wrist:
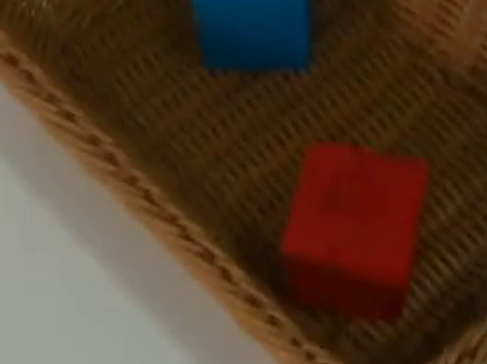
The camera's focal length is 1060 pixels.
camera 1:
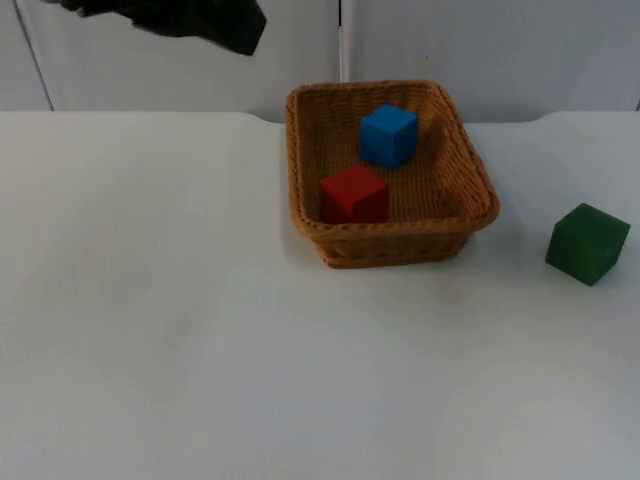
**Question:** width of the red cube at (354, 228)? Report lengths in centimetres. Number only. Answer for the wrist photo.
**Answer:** 4.8

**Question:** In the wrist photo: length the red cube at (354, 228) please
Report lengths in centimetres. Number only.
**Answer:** 7.0

